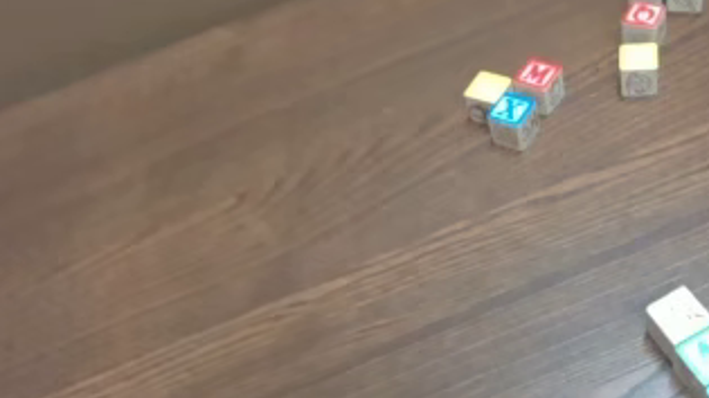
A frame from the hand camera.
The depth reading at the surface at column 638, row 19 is 22.9 inches.
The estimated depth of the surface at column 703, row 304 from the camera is 17.3 inches.
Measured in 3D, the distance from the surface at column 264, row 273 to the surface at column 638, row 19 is 14.4 inches.
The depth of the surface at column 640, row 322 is 17.6 inches.
